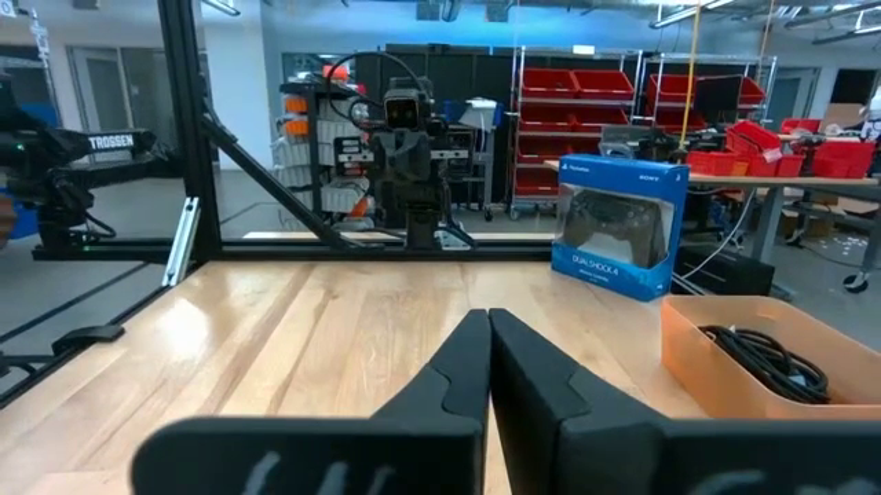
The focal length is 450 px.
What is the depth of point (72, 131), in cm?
71.8
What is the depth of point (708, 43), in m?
4.739
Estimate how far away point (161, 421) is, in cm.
35.7
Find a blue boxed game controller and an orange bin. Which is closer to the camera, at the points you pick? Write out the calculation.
Blue boxed game controller: at (622, 194), depth ≈ 60.7 cm
Orange bin: at (733, 396), depth ≈ 34.7 cm
Compare the depths: 34.7 < 60.7
Closer to the camera: orange bin
